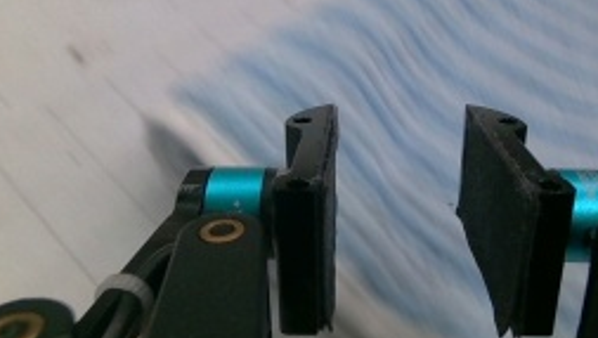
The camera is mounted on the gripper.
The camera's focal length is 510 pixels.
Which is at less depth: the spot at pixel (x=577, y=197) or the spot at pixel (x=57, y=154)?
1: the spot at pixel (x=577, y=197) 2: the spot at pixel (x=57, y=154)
1
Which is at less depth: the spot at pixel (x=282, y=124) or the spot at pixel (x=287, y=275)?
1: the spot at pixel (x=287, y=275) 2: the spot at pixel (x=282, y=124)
1
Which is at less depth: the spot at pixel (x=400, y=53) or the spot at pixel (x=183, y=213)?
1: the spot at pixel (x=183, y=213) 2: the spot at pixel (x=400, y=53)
1
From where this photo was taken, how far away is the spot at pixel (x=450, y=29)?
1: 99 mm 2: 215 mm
2
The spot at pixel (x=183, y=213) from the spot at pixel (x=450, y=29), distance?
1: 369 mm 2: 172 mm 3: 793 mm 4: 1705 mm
2
